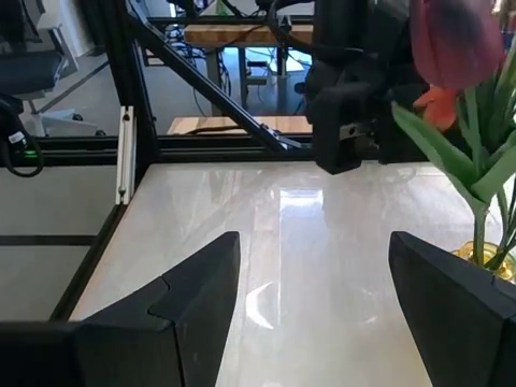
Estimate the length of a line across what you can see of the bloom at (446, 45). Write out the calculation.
Actual size ≈ 3.5 cm
Edge pixels: (412, 45), (502, 45)
Size in pixels = 502 - 412 = 90 px
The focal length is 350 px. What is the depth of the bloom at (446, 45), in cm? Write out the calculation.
Depth = focal length * actual size / size in pixels = 350 * 3.5 / 90 = 13.6 cm
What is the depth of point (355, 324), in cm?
35.7
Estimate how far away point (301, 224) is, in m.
0.479
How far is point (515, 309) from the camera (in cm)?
6.2
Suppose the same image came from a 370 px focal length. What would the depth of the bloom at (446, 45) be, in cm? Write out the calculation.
Depth = focal length * actual size / size in pixels = 370 * 3.5 / 90 = 14.4 cm
